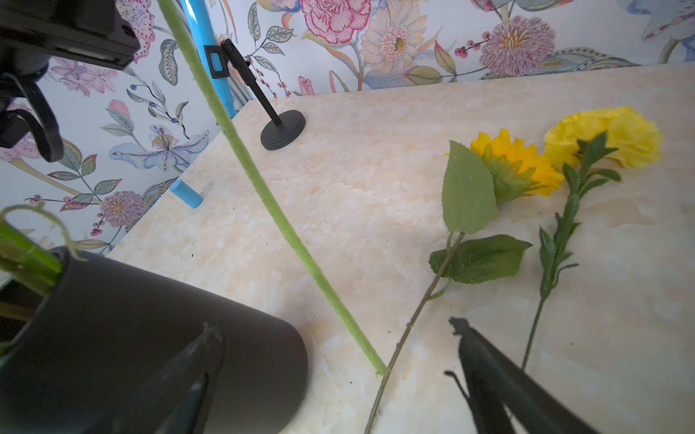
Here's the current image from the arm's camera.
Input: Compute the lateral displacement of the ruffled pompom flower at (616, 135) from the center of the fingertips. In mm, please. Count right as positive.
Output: 250
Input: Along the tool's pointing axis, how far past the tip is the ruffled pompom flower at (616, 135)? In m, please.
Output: 0.16
